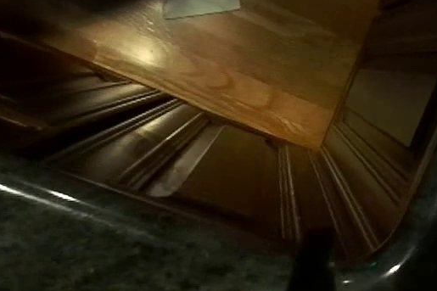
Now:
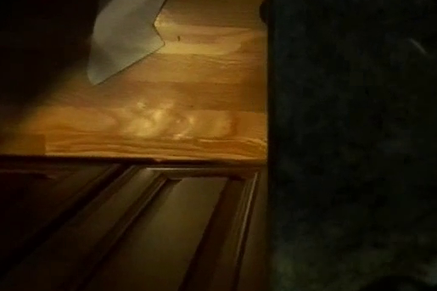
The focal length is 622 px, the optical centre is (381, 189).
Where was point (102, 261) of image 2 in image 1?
[182, 153]
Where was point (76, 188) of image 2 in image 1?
[135, 96]
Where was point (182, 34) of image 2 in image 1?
[258, 5]
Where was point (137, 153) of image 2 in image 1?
[174, 92]
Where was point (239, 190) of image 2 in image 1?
[274, 154]
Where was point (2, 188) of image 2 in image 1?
[69, 71]
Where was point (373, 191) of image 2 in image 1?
out of view
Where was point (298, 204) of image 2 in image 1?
out of view
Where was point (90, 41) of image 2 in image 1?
out of view
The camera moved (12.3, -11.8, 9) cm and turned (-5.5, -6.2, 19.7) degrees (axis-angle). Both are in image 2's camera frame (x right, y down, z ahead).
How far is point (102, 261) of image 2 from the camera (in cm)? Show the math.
Same point in image 1: (182, 153)
Lens distortion: small
Without the rotation = (182, 153) rotated by (5.5, 6.2, -19.7) degrees = (242, 152)
Disparity in x = 242 − 102 = 140 px
Pixels from centre = 242 − 381 = -139 px
Depth = (focal length × move right − pixels from centre × move ahead) / disparity = (622 × 12.3 − (-139) × 9) / 140 = (7650.6 − (-1251)) / 140 = 8901.6 / 140 = 63.6 cm
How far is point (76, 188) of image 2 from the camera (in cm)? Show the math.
Same point in image 1: (135, 96)
Lens distortion: small
Without the rotation = (135, 96) rotated by (5.5, 6.2, -19.7) degrees = (180, 115)
Disparity in x = 180 − 76 = 104 px
Pixels from centre = 180 − 381 = -201 px
Depth = (focal length × move right − pixels from centre × move ahead) / disparity = (622 × 12.3 − (-201) × 9) / 104 = (7650.6 − (-1809)) / 104 = 9459.6 / 104 = 91.0 cm
